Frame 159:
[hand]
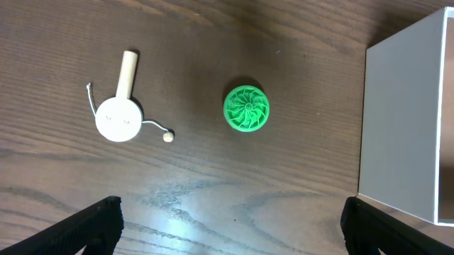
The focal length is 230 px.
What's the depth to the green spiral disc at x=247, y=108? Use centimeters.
about 25.2 cm
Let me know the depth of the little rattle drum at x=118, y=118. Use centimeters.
about 25.8 cm
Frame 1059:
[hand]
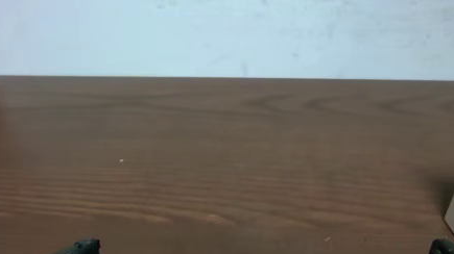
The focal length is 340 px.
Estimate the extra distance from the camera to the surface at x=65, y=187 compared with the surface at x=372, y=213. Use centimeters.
about 6.4 cm
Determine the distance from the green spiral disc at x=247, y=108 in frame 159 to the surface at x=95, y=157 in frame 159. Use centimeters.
about 18.3 cm
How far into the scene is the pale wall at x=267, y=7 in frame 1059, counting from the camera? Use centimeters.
about 53.8 cm
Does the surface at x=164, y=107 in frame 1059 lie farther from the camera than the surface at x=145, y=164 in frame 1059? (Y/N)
Y
